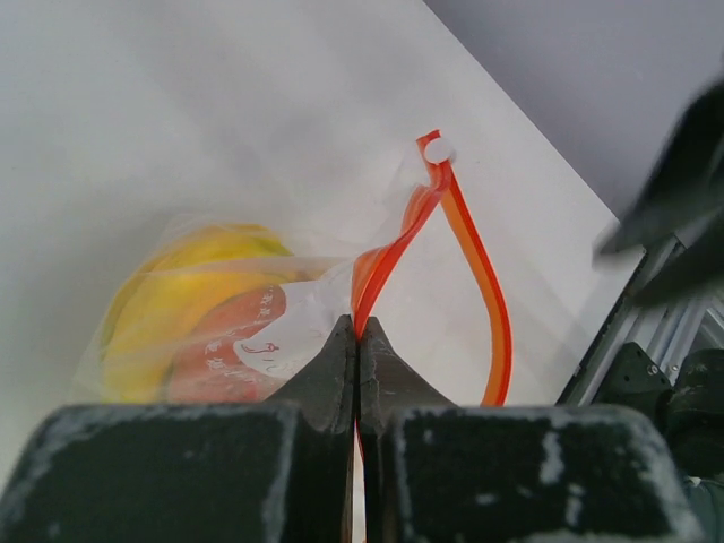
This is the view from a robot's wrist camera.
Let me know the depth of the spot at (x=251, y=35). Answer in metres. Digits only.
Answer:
0.445
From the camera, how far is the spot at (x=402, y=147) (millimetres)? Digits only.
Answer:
469
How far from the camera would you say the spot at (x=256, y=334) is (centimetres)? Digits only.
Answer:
28.0
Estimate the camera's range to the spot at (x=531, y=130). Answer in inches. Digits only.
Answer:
22.4
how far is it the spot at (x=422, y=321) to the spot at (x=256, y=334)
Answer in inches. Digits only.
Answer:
6.8
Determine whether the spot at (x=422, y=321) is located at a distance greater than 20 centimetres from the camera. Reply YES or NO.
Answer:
YES
